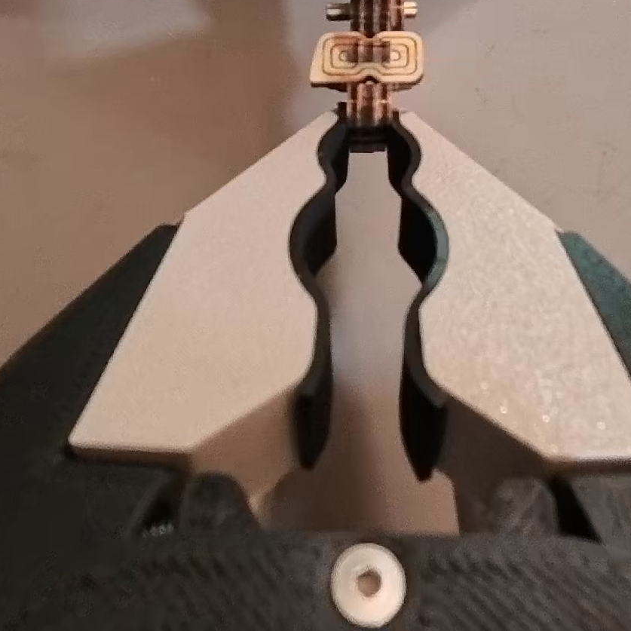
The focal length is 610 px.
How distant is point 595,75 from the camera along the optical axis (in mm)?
216

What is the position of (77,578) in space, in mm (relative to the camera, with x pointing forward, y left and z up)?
(59, 19, -20)

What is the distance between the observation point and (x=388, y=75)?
119mm

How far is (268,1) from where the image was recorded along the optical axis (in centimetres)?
20.2

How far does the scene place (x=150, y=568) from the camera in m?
0.06

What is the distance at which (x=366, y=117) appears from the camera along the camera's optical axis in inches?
4.77

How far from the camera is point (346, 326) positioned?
0.17 metres

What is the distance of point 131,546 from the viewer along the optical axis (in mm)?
61

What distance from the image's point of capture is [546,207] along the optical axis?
0.642 ft

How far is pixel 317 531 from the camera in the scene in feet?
0.53
